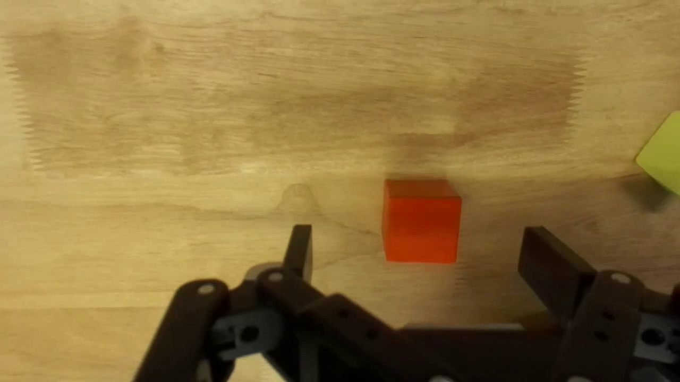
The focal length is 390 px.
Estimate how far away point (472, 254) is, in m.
0.212
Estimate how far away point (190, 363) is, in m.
0.082
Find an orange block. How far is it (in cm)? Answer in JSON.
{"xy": [423, 231], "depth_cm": 17.6}
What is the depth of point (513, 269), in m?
0.214
